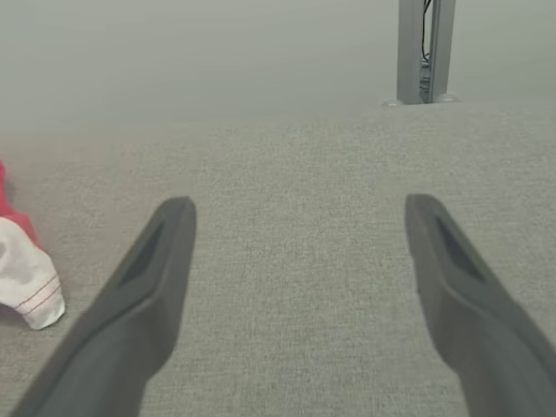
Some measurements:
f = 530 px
Operator: How much further from the camera does the surface at column 94, row 29 appear to be than the surface at column 244, row 390 in metres?
Robot: ~0.462 m.
Operator: How far is the surface at column 66, row 191 from where the picture was taken in metres?
Robot: ~0.346 m.
Operator: Could you estimate how much farther the surface at column 545, row 68 is from the camera than the surface at column 382, row 300 in metres?
Robot: ~0.423 m.
Operator: Who's closer to the camera, the surface at column 33, row 29 or the surface at column 334, row 118?
Robot: The surface at column 334, row 118.
